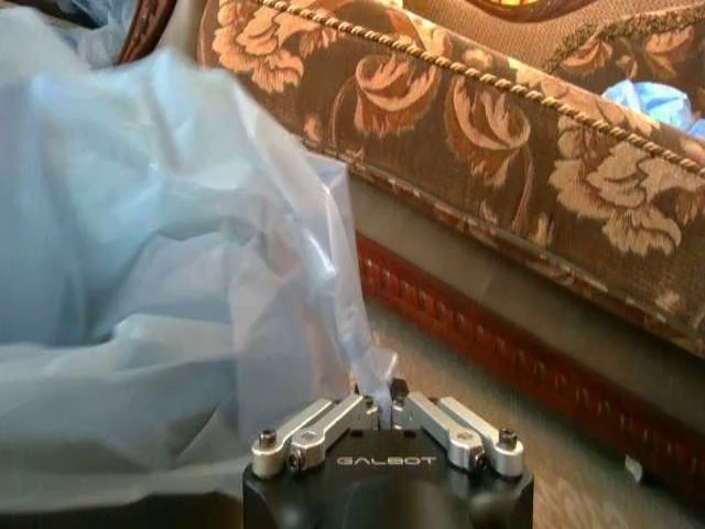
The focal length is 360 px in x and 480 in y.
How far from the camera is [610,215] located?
1.687ft

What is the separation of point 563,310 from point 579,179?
0.198 meters

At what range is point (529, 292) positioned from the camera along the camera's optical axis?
649 millimetres

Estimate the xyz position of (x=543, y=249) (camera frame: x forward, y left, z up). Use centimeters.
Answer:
(54.1, -28.8, 2.4)

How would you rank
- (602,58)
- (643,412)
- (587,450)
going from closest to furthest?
(643,412) < (587,450) < (602,58)

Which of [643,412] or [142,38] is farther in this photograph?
[142,38]

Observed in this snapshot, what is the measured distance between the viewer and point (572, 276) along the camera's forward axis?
538 millimetres

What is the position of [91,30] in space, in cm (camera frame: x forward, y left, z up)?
(103.1, 76.2, 52.4)

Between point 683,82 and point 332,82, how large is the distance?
1021mm

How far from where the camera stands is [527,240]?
0.547 meters

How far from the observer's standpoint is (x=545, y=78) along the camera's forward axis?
55.4 centimetres

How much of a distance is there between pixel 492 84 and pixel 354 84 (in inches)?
8.64

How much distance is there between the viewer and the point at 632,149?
1.670 feet

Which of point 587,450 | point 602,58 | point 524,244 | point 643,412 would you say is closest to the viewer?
point 524,244

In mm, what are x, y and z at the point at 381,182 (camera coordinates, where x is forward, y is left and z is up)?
(619, -47, 115)

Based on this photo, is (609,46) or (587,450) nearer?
(587,450)

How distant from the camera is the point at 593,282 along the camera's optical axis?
1.737 ft

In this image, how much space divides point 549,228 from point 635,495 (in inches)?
18.09

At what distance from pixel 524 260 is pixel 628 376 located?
26.9cm

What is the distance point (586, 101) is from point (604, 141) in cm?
5.6

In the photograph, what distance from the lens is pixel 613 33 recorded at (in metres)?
1.018

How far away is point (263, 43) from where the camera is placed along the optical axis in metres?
0.627

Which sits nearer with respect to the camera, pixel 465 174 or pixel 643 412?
pixel 465 174
